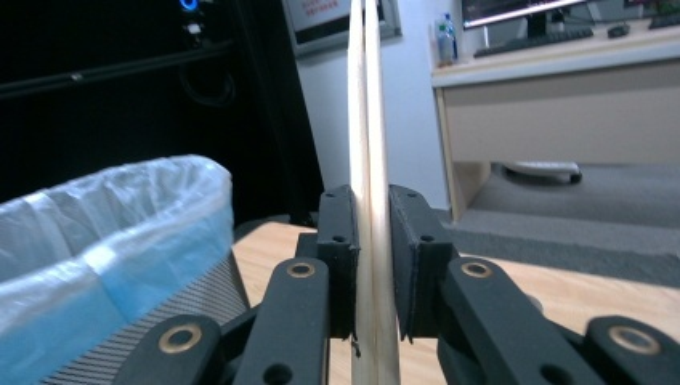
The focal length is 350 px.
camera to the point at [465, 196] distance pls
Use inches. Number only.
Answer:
72.3
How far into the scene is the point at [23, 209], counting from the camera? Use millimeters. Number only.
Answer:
310
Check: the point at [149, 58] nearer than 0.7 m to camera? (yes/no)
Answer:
no
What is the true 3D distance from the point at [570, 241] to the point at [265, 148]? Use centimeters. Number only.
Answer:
145.6
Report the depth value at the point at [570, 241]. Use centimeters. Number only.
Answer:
143.4
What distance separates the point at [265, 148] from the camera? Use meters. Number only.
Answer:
1.805
